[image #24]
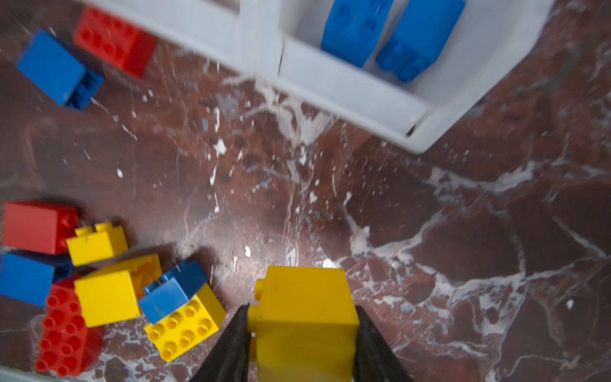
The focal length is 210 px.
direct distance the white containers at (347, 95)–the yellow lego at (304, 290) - 106 mm.
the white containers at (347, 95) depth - 131 mm.
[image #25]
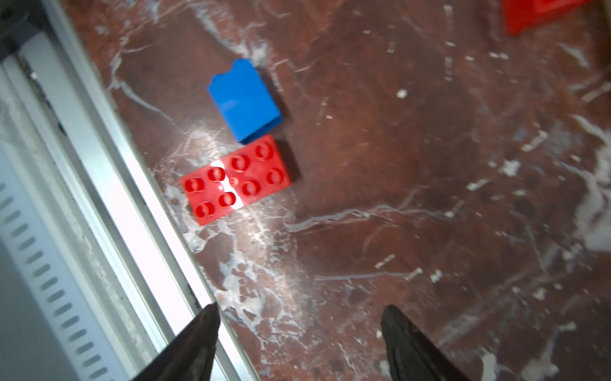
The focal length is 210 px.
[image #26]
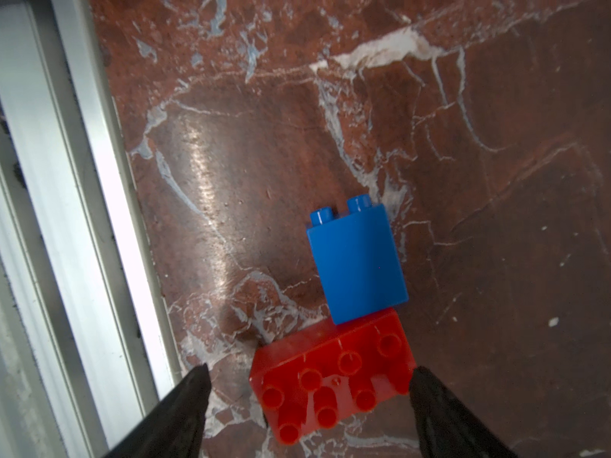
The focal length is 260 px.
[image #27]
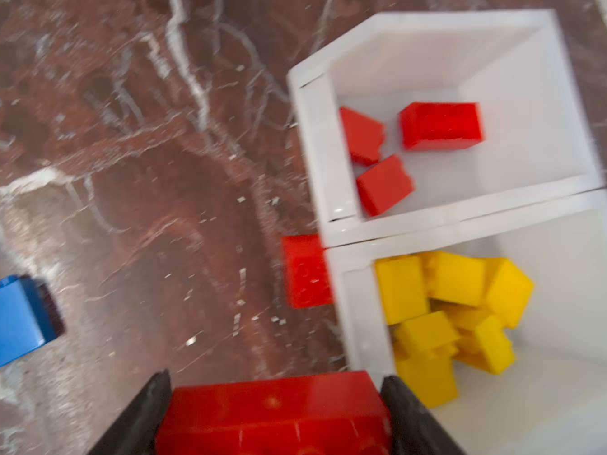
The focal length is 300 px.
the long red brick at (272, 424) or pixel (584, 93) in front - The long red brick at (272, 424).
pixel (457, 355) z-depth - 240 mm.
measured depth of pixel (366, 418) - 79 mm.
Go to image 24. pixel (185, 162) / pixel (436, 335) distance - 250 mm.
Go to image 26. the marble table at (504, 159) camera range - 113 mm.
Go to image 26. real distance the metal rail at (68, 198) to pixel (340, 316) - 122 mm.
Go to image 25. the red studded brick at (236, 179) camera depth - 132 mm.
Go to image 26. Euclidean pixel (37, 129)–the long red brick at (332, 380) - 152 mm.
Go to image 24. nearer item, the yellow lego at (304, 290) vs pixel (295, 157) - The yellow lego at (304, 290).
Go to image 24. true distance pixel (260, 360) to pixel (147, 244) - 147 mm.
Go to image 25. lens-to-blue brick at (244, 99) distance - 133 mm.
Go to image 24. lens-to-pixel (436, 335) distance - 184 mm.
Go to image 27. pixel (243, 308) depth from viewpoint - 215 mm.
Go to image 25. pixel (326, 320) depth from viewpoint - 155 mm.
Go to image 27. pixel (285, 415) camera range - 77 mm.
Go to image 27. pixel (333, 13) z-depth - 265 mm.
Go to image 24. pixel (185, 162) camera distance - 172 mm.
